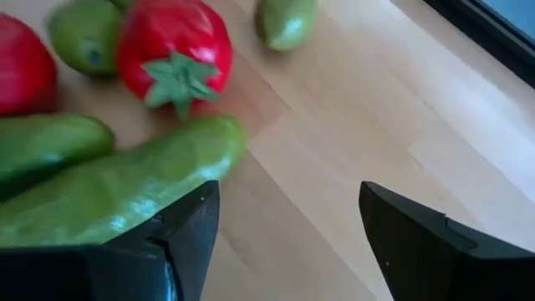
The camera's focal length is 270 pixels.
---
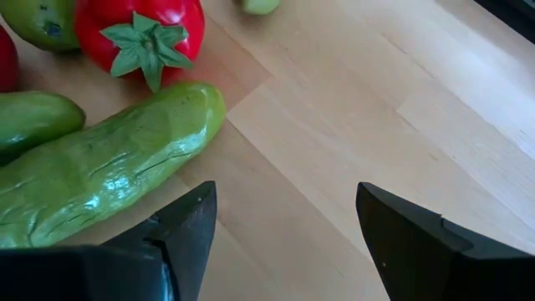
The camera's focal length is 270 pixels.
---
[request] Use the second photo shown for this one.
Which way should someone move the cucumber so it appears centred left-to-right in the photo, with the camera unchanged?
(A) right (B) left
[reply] (A)
